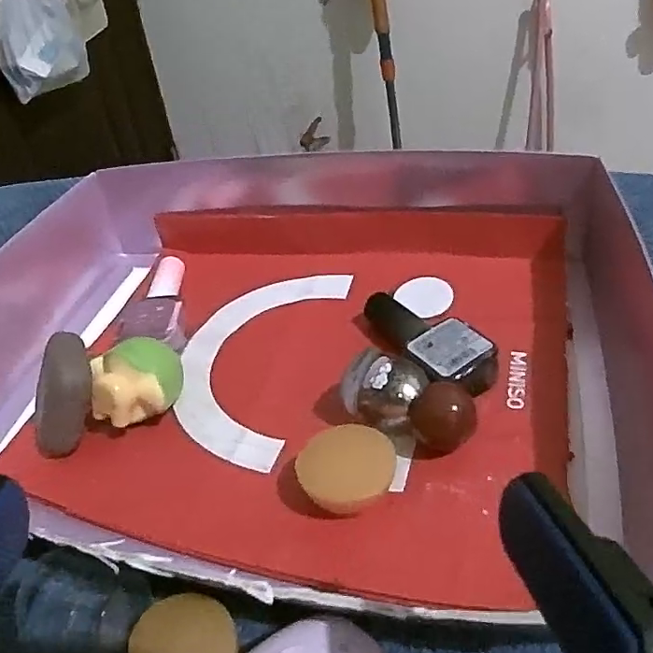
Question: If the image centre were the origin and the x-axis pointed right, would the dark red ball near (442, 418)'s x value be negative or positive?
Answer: positive

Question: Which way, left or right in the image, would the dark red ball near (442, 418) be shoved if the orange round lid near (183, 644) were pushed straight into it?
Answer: right

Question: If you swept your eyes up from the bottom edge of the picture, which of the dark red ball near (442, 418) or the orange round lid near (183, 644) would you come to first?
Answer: the orange round lid

